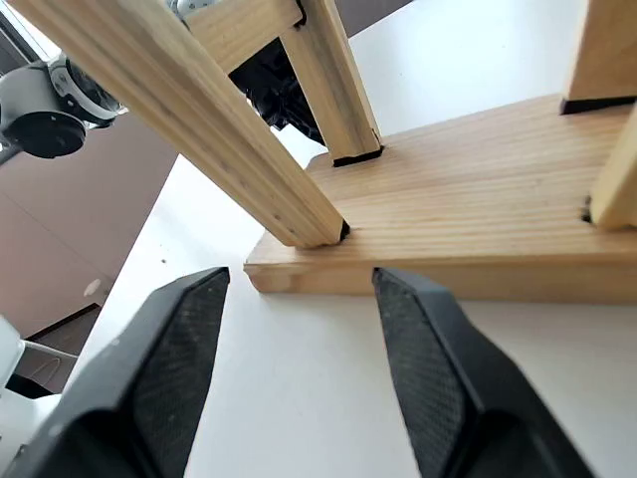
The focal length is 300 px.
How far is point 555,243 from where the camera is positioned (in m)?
0.110

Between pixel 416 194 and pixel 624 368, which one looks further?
pixel 416 194

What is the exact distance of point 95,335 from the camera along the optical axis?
27.8 cm

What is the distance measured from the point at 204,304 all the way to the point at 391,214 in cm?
11.6

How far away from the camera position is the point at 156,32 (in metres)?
0.098

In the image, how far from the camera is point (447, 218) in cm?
14.3

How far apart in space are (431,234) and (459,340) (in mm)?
89

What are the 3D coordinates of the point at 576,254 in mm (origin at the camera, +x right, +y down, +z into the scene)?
(92, -1, 104)

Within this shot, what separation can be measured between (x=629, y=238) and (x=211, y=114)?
0.152 meters

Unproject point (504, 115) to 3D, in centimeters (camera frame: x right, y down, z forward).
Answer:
(11.6, -8.5, 18.1)

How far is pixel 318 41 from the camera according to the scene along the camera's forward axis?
0.194 metres

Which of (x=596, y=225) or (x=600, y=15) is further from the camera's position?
(x=600, y=15)

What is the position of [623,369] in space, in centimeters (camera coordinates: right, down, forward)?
(10.2, 3.7, 9.7)

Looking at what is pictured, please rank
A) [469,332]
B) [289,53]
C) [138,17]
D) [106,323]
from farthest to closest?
[106,323], [289,53], [138,17], [469,332]

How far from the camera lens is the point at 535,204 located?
0.125 metres

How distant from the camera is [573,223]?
11.2cm

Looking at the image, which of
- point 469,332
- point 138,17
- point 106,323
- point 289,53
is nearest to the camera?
point 469,332

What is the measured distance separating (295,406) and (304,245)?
8.5 centimetres

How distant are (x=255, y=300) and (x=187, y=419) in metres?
0.138

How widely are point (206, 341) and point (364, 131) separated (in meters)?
0.193

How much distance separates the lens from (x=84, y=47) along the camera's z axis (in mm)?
98

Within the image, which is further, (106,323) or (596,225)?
(106,323)

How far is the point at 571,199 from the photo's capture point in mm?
119
